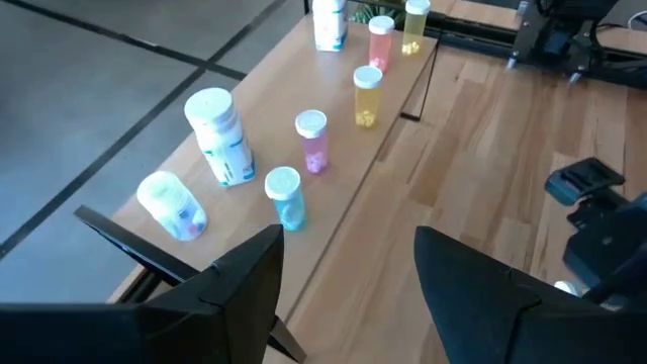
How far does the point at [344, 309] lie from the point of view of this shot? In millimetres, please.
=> 390 mm
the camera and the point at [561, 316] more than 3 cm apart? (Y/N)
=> Y
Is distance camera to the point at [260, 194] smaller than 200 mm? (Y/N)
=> N
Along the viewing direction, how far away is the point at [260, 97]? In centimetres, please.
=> 38.7 cm
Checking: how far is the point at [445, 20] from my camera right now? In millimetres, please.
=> 673 mm
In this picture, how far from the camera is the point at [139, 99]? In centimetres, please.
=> 195.8 cm
